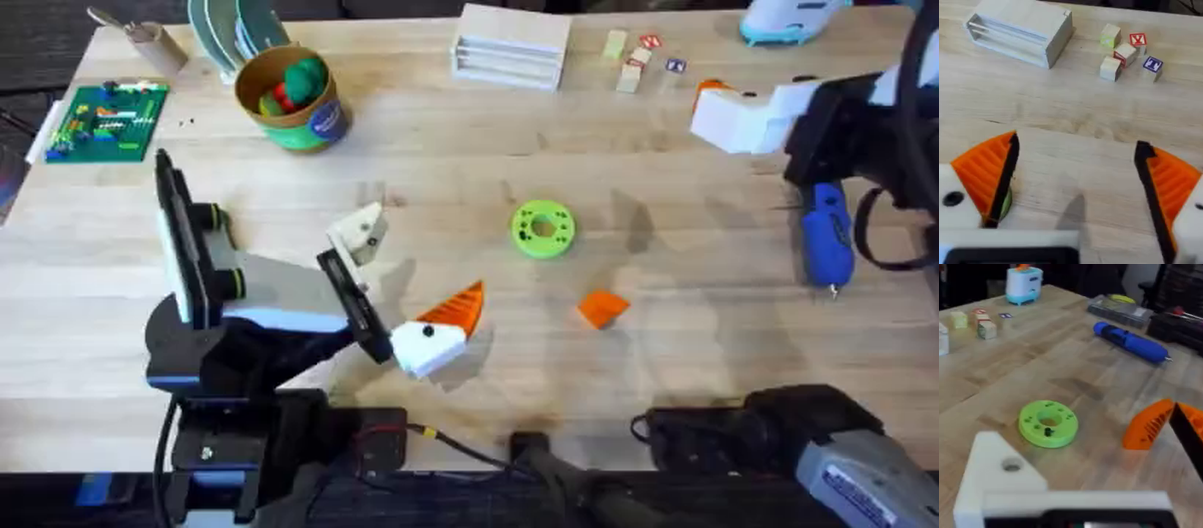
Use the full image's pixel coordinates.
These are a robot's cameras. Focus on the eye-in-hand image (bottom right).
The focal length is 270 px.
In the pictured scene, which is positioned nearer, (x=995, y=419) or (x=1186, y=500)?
(x=1186, y=500)

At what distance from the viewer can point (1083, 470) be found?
355mm

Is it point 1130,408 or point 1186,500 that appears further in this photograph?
point 1130,408

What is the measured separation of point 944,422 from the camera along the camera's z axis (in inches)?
14.44

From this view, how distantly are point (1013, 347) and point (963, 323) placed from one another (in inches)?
5.54

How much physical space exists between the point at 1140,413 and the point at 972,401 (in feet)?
0.847

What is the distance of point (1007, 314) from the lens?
65.8 centimetres

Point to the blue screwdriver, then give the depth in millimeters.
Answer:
(1130, 341), 675 millimeters

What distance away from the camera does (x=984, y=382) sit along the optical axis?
0.462 meters

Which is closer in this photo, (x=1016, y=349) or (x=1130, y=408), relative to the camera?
(x=1130, y=408)

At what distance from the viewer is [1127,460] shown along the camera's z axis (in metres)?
0.389

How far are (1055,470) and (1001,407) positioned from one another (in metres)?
0.141

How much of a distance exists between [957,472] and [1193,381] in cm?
54.2

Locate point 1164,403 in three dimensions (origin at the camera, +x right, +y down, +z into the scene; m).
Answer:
(0.126, 0.011, 0.376)

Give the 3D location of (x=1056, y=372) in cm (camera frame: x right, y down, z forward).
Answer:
(-3.1, -4.8, 54.2)

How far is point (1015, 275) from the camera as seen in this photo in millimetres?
749

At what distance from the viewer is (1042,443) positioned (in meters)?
0.364

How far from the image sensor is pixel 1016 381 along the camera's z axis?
486 mm

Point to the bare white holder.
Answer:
(998, 477)
